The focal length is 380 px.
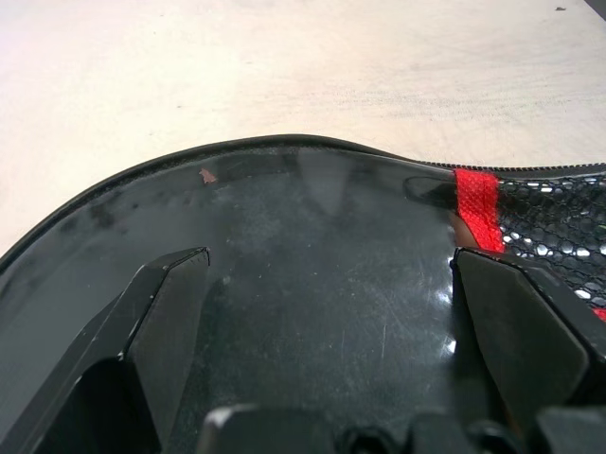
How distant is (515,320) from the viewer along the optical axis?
75 mm

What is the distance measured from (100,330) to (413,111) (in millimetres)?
156

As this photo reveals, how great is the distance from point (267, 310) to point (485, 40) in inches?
7.39

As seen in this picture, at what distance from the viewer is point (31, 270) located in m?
0.110

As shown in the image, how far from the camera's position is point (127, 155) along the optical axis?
0.522ft

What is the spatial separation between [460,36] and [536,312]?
183 mm

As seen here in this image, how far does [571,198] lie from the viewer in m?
0.103

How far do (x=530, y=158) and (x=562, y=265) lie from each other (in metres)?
0.064

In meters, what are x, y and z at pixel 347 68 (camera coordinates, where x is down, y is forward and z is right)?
(-0.084, 0.195, 0.023)

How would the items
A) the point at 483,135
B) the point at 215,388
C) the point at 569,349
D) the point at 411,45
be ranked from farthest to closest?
1. the point at 411,45
2. the point at 483,135
3. the point at 215,388
4. the point at 569,349

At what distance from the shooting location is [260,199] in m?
0.122

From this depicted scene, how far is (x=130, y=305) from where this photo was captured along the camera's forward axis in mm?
67

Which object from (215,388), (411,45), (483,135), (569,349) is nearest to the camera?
(569,349)

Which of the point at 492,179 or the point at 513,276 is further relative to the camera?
the point at 492,179

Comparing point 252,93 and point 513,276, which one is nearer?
point 513,276

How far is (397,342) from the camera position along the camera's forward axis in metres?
0.096

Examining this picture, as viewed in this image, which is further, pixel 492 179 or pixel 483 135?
pixel 483 135

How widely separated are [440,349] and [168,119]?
0.150 meters

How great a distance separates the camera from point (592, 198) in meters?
0.103

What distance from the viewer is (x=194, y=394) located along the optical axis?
92mm

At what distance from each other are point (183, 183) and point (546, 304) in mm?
108

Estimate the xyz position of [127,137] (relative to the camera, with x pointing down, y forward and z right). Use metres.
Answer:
(-0.041, 0.166, -0.079)

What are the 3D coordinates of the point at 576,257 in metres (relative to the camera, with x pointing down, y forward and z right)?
(0.008, 0.100, 0.074)
